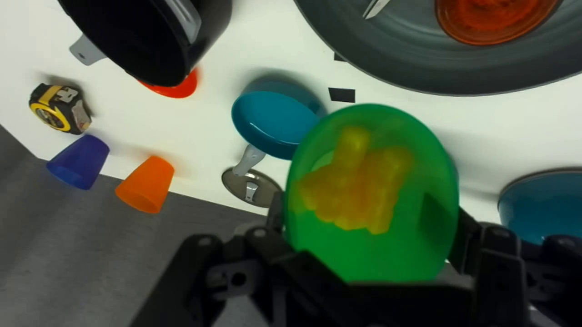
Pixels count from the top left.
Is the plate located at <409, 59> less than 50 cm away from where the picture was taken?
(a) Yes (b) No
(a) Yes
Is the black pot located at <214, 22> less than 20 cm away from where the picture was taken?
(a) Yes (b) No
(b) No
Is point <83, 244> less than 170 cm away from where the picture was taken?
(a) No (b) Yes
(b) Yes
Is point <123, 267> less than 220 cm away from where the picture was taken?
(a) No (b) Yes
(b) Yes
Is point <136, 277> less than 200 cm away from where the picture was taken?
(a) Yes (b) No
(a) Yes
